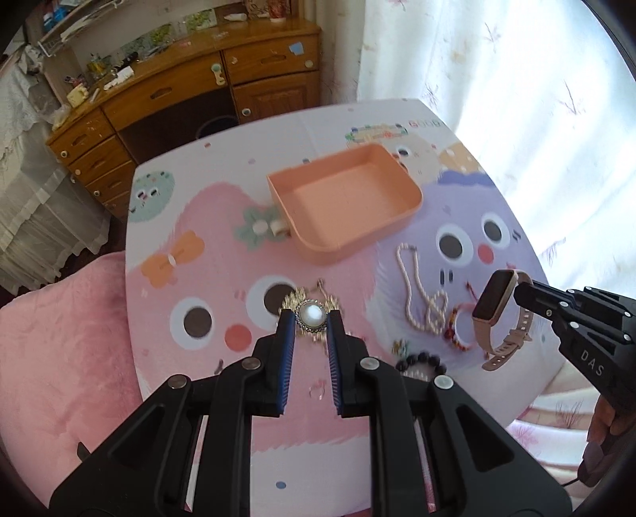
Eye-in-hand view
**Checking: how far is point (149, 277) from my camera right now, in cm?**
30.0

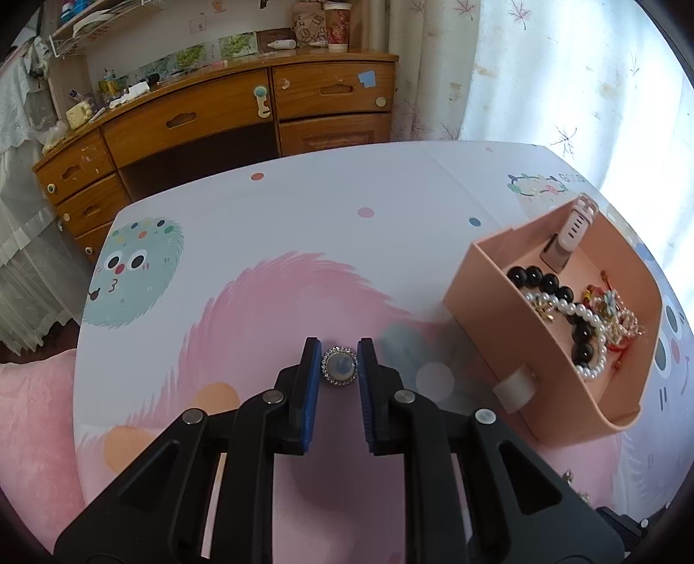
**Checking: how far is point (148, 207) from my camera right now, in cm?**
21.5

